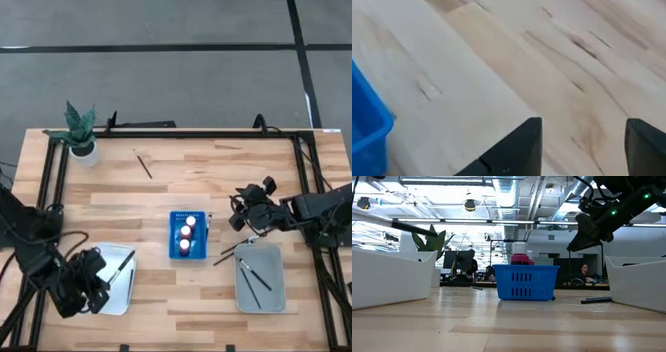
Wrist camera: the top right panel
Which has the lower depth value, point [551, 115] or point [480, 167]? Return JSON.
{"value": "point [480, 167]"}
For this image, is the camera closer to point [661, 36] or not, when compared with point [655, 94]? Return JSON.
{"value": false}
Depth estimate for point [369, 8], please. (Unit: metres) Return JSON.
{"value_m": 0.327}
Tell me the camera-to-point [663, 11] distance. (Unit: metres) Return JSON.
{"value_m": 0.335}
